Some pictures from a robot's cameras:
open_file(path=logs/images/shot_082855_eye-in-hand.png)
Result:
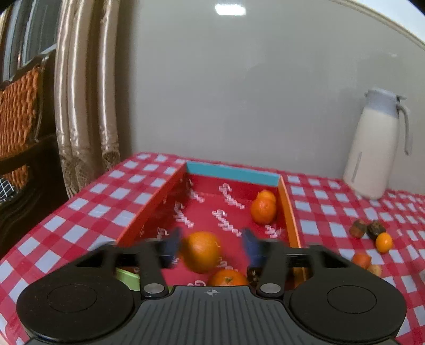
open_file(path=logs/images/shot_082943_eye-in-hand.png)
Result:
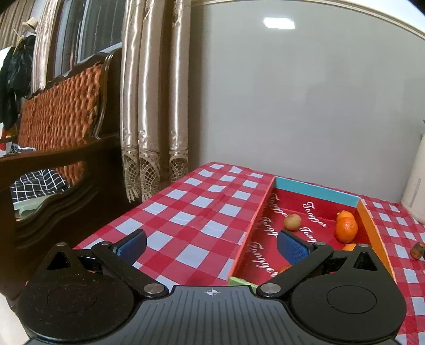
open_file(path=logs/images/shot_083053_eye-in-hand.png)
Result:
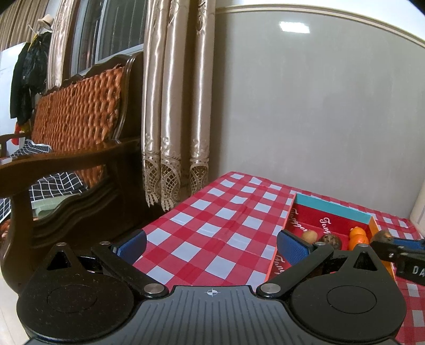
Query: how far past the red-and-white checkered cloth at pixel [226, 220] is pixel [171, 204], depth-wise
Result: 24.6 cm
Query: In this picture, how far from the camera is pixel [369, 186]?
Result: 43.7 cm
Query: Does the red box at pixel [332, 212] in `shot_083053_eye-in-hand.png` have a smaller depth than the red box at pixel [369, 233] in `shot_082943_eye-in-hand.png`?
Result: no
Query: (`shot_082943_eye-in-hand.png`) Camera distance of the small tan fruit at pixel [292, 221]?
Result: 27.2 cm
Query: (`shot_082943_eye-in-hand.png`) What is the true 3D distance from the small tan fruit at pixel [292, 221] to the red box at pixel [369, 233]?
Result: 12.1 cm
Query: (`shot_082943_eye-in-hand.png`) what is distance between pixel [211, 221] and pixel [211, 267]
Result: 9.3 cm
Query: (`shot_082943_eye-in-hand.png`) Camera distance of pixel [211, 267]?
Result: 21.6 cm
